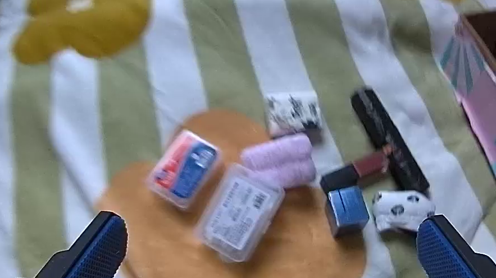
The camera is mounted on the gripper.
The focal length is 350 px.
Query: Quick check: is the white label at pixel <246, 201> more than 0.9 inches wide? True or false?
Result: true
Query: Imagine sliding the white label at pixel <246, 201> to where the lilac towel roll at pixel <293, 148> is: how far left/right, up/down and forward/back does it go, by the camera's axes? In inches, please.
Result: right: 1.8 inches, then up: 1.9 inches, then forward: 1.3 inches
